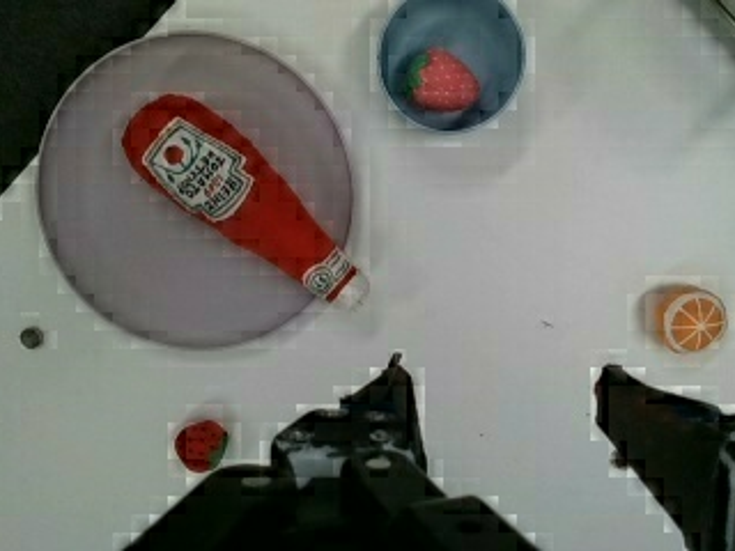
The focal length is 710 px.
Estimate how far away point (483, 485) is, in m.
0.577
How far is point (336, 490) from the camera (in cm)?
10.8
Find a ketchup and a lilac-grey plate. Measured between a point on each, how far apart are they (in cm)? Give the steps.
Ketchup: pixel (242, 196), depth ~ 51.5 cm
Lilac-grey plate: pixel (127, 265), depth ~ 56.2 cm
Gap in the image plane ~ 11.1 cm
Depth gap = 56.2 - 51.5 = 4.7 cm
Straight-line distance = sqrt(gap in the image plane**2 + depth gap**2) = sqrt(11.1**2 + 4.7**2) = 12.1 cm
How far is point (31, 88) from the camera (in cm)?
127.8
